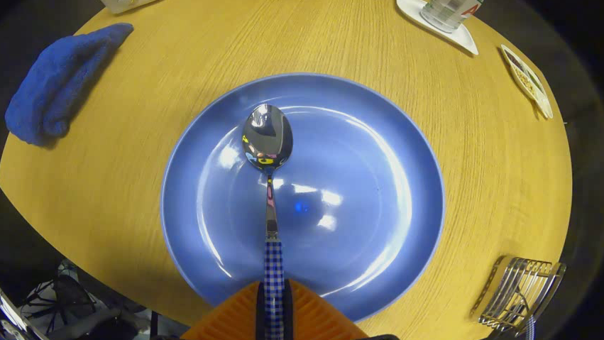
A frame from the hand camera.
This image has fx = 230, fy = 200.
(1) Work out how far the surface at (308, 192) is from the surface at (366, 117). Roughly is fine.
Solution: 82 mm
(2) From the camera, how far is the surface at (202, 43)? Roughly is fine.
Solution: 202 mm
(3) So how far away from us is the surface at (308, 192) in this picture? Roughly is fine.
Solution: 168 mm
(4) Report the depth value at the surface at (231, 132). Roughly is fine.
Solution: 167 mm
